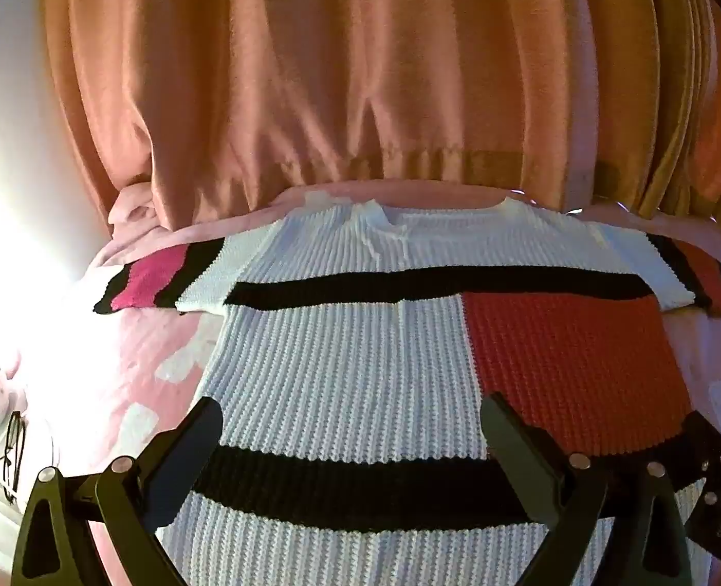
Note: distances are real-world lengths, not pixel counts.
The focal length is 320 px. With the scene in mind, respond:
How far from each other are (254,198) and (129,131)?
0.256 metres

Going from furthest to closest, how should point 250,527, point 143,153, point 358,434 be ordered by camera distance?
point 143,153 > point 358,434 > point 250,527

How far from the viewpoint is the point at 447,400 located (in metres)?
0.198

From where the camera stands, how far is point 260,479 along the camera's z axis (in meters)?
0.165

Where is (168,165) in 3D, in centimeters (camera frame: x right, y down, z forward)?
(-29.0, -19.8, 39.2)

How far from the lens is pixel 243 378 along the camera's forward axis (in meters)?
0.232

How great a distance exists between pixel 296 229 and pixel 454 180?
269mm

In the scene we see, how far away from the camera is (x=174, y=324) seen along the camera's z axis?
0.987ft

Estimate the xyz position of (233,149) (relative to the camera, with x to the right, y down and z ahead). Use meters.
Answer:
(-0.198, -0.228, 0.433)

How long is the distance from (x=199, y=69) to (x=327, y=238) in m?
0.332

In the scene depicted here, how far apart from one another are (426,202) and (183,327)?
0.369 metres

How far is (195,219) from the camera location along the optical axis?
0.488 metres

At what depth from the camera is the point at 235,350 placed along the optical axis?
258 millimetres

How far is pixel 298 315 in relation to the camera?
0.925ft

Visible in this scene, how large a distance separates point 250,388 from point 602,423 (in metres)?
0.262

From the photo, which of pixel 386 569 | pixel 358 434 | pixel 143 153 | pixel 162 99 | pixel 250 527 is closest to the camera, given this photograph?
pixel 386 569

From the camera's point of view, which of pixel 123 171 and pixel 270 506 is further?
pixel 123 171

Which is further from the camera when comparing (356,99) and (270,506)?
(356,99)

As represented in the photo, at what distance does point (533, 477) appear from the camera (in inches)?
2.59

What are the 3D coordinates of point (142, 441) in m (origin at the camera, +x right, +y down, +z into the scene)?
(-0.175, 0.117, 0.189)

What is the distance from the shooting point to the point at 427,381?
0.213 m

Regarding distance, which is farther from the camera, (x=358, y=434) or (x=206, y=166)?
(x=206, y=166)
